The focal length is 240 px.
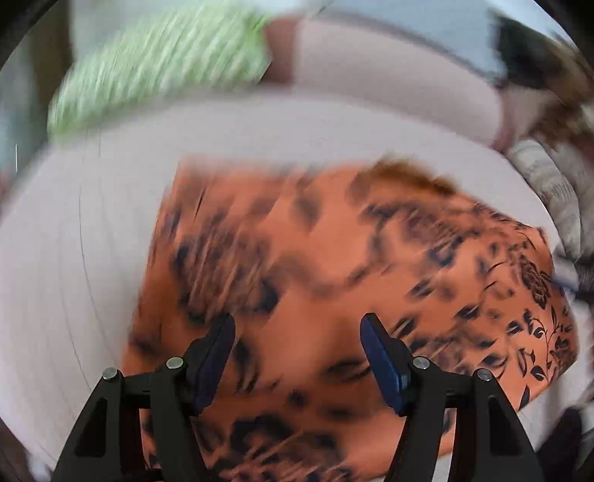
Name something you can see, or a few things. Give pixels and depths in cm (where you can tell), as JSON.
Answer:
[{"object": "pink bolster", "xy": [393, 74], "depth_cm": 42.4}, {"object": "striped cushion", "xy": [553, 185]}, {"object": "pale pink bed", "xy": [68, 261]}, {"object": "green-and-white pillow", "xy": [163, 66]}]

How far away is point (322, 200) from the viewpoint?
18.0 cm

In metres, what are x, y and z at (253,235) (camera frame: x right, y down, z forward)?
(-0.029, -0.004, 0.159)

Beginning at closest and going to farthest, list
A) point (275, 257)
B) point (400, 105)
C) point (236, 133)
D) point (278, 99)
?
point (275, 257) → point (236, 133) → point (278, 99) → point (400, 105)

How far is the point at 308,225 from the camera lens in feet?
0.553

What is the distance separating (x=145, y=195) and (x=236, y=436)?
22.7 centimetres

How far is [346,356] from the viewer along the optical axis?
11.8cm

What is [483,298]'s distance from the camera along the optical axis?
0.147 meters

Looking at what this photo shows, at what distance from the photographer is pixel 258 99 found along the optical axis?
0.398 metres

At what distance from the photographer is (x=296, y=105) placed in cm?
39.3

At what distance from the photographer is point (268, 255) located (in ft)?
0.498

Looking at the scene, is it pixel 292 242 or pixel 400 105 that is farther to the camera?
pixel 400 105

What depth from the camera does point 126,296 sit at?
0.137 m

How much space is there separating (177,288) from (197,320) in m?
0.024

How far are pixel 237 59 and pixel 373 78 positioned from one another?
30.8 centimetres

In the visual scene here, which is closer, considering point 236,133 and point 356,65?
point 236,133

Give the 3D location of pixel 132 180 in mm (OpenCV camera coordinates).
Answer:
(-191, -74, 218)

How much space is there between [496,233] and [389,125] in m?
0.293
